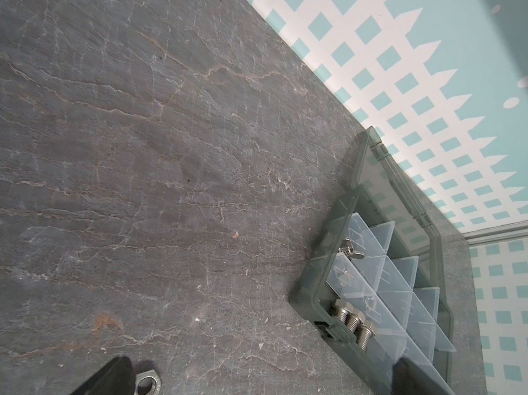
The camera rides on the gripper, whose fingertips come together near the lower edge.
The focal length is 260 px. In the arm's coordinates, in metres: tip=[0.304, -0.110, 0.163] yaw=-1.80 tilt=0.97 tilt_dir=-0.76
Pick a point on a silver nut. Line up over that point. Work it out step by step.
Silver nut: at (146, 379)
Where the gripper would land: (143, 345)
Error right in the picture ≈ 0.005 m
Error up in the picture ≈ -0.023 m
Picture right, in the arm's axes = (cos(yaw), sin(yaw)) = (cos(-1.80), sin(-1.80)) = (-0.227, -0.974)
Picture up, in the arm's axes = (-sin(yaw), cos(yaw)) = (0.974, -0.227)
Move = error right · picture right + error up · picture up = 0.005 · (-0.227, -0.974) + (-0.023) · (0.974, -0.227) = (-0.024, 0.000) m
New position = tip + move = (0.304, -0.110) + (-0.024, 0.000) = (0.280, -0.110) m
Distance to move = √((-0.024)² + 0.000²) = 0.024 m
Already lined up (within 0.02 m)? 0.024 ≥ 0.02, so no
